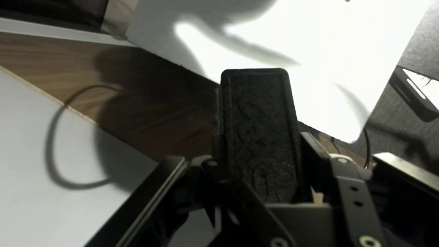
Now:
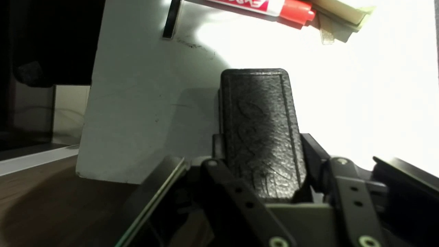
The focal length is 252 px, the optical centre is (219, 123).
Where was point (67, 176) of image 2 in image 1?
[108, 58]
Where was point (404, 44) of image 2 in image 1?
[391, 18]
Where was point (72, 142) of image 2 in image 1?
[117, 33]
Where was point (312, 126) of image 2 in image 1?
[295, 59]
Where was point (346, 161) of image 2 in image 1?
on the gripper
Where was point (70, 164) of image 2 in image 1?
[112, 50]
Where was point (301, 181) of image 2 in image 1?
moved
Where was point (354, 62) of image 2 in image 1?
[347, 21]
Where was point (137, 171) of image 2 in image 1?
[165, 50]
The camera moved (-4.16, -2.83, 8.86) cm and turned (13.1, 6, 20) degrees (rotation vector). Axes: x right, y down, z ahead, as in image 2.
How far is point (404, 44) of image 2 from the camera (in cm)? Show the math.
Same point in image 1: (391, 18)
Lens distortion: small
Without the rotation = (391, 18) rotated by (-13.1, -6, -20) degrees = (313, 43)
Parallax in x = 313 − 404 = -91 px
Pixels from centre = 313 − 219 = 94 px
Depth = (focal length × move right − pixels from centre × move ahead) ÷ parallax = (252 × (-4.16) − 94 × 8.86) ÷ (-91) = (-1048.32 − 832.84) ÷ (-91) = -1881.16 ÷ (-91) = 20.7 cm
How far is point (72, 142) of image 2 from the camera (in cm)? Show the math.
Same point in image 1: (117, 33)
Lens distortion: small
Without the rotation = (117, 33) rotated by (-13.1, -6, -20) degrees = (74, 135)
Parallax in y = 135 − 142 = -7 px, too small to triangulate
Depth by eye ≈ 126.8 cm
